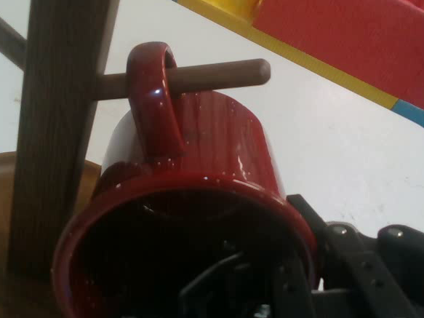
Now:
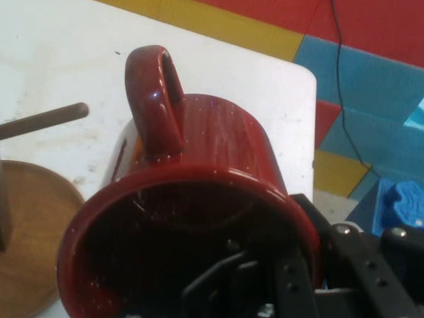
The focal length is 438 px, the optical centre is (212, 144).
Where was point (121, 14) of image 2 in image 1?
[219, 31]
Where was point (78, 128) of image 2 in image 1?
hidden
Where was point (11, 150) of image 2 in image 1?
hidden
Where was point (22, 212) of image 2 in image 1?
hidden
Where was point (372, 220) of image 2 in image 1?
out of view
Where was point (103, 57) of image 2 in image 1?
hidden
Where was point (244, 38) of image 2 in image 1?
hidden
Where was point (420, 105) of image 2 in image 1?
out of view
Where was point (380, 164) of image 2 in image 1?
out of view
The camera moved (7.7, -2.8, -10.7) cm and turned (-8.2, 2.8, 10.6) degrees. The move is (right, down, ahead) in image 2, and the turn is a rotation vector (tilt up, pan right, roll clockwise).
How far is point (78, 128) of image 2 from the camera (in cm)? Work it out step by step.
Match in image 1: hidden, so can't triangulate
Estimated depth ≈ 46.5 cm
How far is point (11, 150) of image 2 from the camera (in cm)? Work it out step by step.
Match in image 1: hidden, so can't triangulate
Estimated depth ≈ 42.8 cm
